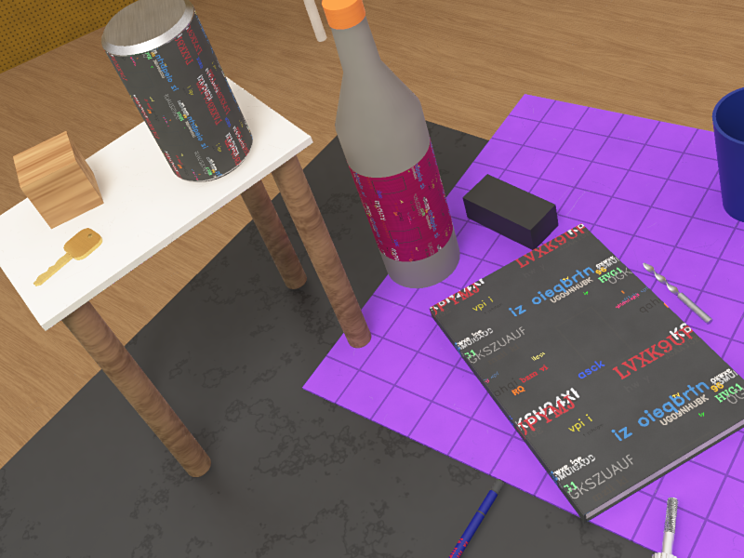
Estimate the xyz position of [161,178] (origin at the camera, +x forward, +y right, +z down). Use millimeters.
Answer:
(678, -161, -77)

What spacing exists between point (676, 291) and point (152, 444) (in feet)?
1.63

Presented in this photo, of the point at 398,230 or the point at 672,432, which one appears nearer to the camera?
the point at 672,432

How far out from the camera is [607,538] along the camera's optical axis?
26.20 inches

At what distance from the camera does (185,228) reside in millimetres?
639

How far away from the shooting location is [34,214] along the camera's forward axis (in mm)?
689

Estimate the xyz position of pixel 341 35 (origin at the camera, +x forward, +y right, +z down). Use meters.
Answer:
(0.684, -0.023, -0.187)

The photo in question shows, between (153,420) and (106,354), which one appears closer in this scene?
(106,354)

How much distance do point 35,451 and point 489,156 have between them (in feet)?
1.81

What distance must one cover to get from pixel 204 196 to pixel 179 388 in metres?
0.28

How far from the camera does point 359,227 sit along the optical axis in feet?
3.12

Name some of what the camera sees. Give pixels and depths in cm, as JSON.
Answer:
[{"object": "can", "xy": [179, 87], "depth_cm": 59.6}, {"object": "bottle", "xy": [391, 156], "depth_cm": 74.4}]

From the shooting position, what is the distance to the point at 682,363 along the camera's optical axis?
2.385 feet

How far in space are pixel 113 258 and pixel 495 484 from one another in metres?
0.34

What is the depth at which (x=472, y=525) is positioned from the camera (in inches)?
27.21

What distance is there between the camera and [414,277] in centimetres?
85.8

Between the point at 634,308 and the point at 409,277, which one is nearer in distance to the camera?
the point at 634,308

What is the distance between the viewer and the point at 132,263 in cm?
62.7
